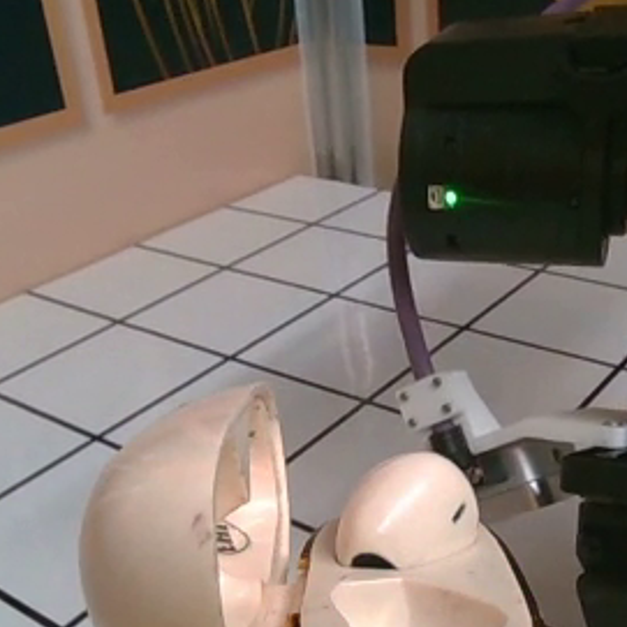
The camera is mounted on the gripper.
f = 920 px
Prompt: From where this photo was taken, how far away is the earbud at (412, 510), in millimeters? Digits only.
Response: 95

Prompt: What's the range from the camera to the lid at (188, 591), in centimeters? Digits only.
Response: 6.6

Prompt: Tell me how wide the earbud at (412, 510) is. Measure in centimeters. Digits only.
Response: 1.5

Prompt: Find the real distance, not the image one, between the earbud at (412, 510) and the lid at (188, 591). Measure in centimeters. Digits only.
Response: 3.4

